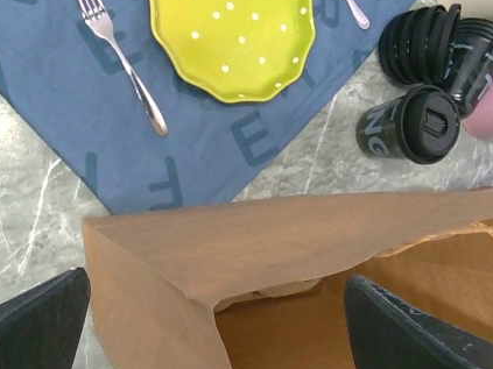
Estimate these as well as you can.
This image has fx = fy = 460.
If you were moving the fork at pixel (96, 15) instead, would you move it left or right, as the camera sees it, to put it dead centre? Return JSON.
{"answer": "right"}

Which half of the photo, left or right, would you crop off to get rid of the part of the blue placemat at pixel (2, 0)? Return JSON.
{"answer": "left"}

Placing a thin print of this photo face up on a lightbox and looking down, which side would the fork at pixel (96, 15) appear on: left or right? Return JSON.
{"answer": "left"}

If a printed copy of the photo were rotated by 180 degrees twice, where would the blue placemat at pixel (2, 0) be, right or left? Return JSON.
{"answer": "left"}

